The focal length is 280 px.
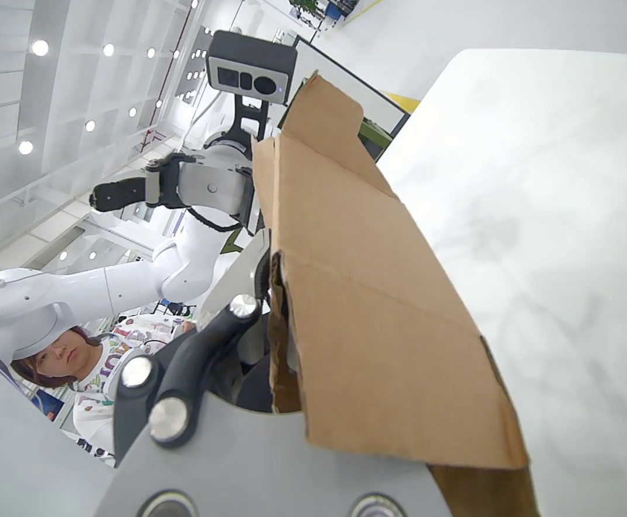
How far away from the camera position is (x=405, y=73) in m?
1.748

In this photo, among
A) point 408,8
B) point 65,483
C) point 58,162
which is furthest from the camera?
point 58,162

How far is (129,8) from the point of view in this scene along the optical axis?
3808 mm

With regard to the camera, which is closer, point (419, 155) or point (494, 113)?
point (494, 113)

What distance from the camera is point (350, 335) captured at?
6.5cm

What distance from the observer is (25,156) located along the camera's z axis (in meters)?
3.619

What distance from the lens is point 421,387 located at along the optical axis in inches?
2.67

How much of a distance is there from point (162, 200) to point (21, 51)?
5.307 metres

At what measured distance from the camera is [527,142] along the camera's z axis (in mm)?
288

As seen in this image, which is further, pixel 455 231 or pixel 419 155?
pixel 419 155

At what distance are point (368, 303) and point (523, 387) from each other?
231 mm

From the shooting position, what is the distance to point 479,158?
337mm

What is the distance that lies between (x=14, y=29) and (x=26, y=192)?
254.1 centimetres

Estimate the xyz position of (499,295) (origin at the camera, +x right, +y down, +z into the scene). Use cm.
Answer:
(17.0, 3.3, 26.8)

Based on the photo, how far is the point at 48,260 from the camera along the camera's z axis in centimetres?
438.7

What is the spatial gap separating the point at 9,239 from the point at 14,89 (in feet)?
8.191

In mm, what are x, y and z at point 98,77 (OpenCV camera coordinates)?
(-3807, -3178, 4092)

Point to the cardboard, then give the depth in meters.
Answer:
[365,292], 0.075 meters
